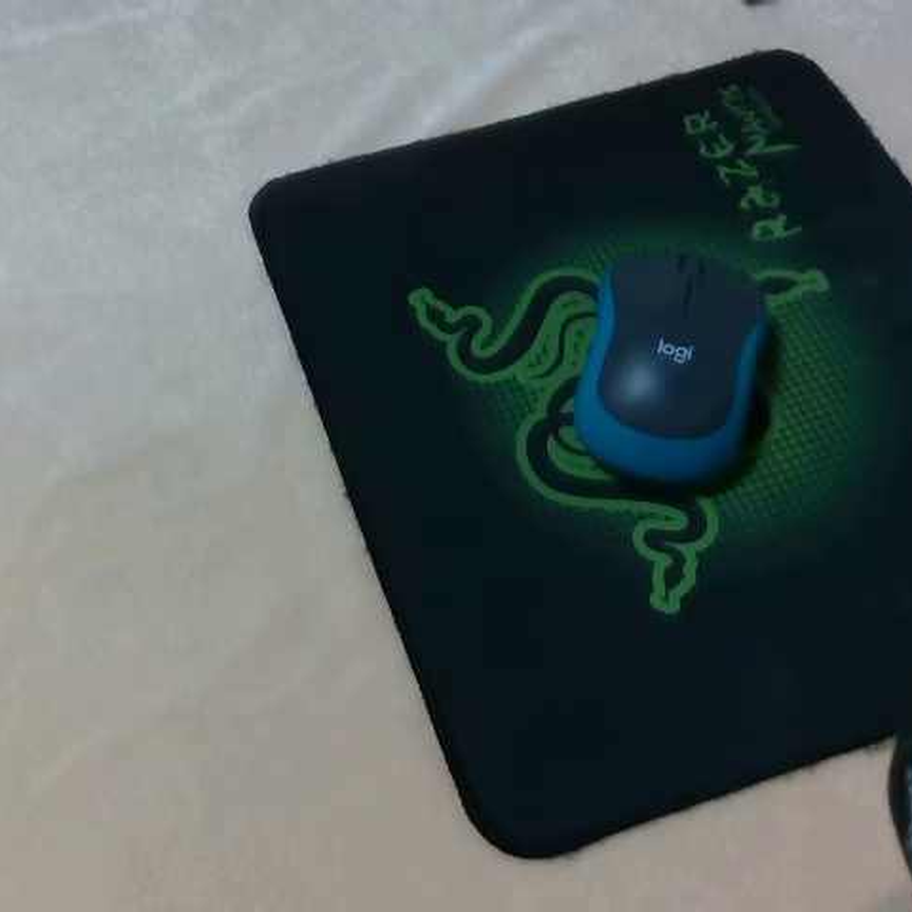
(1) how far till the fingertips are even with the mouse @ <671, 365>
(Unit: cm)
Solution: 24.8 cm
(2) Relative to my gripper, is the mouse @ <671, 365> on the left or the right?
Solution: right
